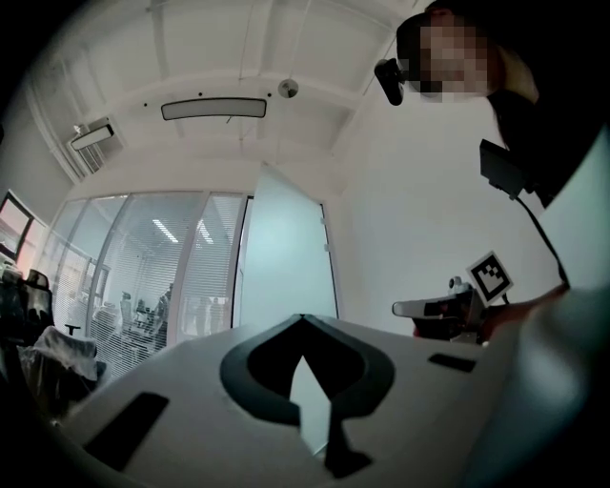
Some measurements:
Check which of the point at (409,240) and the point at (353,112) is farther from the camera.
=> The point at (353,112)
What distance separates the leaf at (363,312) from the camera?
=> The camera can't see the leaf from here.
